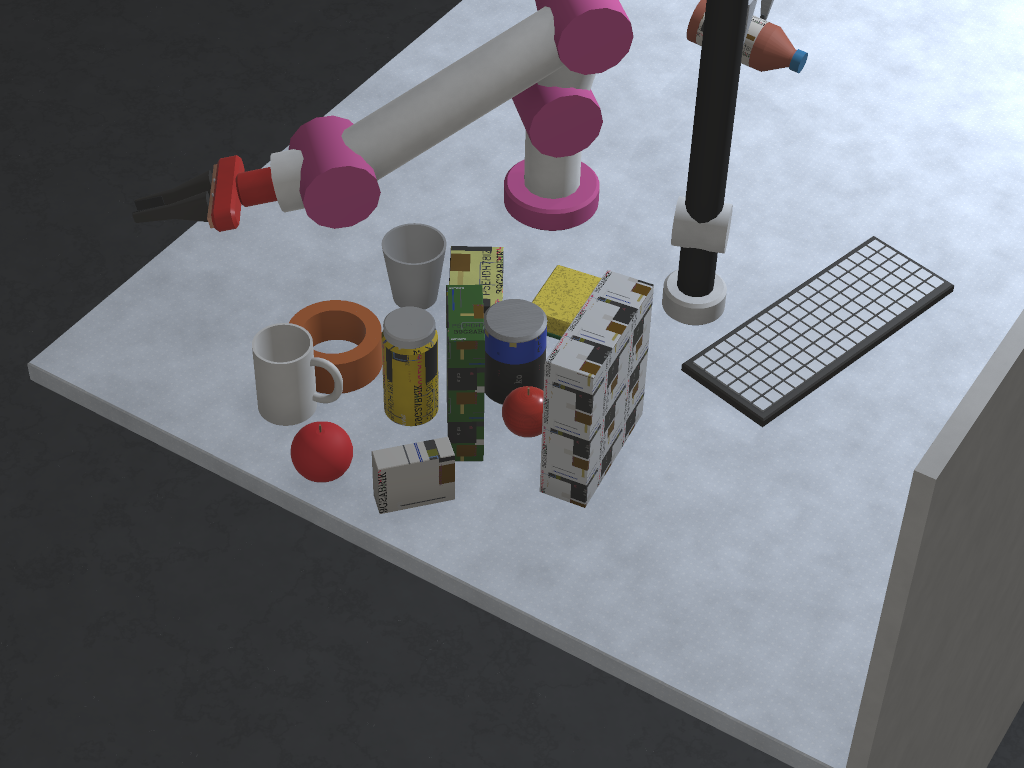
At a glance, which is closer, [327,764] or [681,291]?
[681,291]

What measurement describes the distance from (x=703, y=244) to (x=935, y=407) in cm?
33.4

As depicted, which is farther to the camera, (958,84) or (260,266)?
(958,84)

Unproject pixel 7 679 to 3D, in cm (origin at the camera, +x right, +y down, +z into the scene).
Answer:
(-75.5, 44.2, 298.1)

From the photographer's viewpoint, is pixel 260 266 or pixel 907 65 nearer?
pixel 260 266

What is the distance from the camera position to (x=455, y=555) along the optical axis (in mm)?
2169

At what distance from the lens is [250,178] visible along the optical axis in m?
2.42

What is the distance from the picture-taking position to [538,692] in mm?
2982

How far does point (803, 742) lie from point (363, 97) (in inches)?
46.92

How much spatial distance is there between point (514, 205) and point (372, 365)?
1.132 ft

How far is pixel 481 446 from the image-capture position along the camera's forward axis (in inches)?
88.75

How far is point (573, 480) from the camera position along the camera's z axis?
220.1cm

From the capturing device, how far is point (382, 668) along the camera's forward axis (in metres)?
3.01

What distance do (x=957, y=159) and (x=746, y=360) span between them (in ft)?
1.74

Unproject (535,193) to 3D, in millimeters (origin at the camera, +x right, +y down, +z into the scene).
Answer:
(30, -245, 2566)

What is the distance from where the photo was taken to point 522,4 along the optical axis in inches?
115.99

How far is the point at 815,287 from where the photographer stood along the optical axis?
8.116ft
